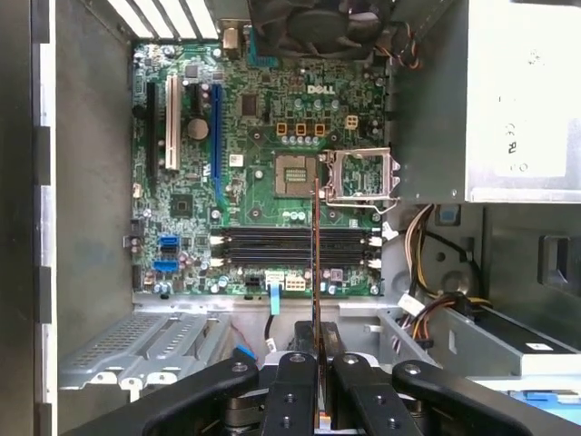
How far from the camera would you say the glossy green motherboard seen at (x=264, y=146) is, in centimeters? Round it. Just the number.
35
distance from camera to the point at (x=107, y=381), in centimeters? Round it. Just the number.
21
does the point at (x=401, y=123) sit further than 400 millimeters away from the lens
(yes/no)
No
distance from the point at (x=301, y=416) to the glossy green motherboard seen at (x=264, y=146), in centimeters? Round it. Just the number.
29
